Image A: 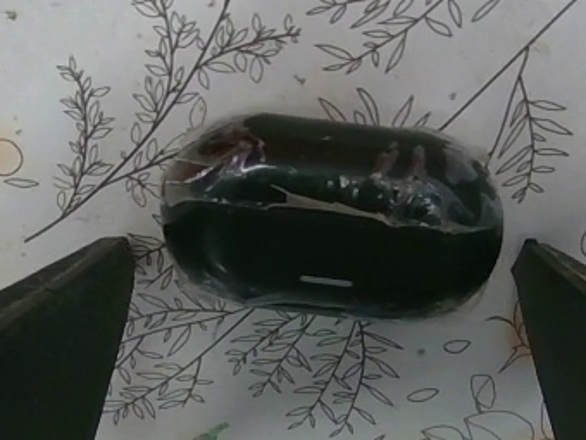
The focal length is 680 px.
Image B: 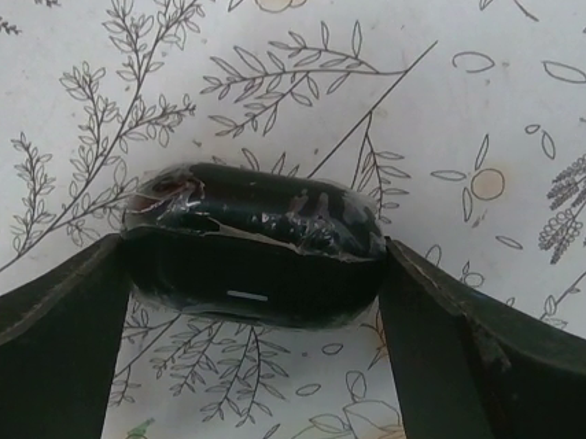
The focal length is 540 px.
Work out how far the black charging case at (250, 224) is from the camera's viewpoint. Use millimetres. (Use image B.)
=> 124 mm
